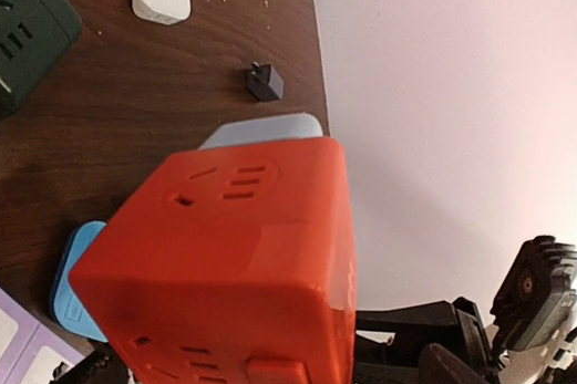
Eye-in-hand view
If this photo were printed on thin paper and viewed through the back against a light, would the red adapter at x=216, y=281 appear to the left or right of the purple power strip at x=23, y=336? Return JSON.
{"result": "left"}
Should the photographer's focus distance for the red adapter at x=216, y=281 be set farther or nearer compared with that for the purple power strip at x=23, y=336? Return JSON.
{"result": "nearer"}
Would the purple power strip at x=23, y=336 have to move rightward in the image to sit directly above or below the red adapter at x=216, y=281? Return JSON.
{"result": "yes"}
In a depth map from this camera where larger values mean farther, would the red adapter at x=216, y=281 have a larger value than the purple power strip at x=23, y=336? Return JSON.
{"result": "no"}
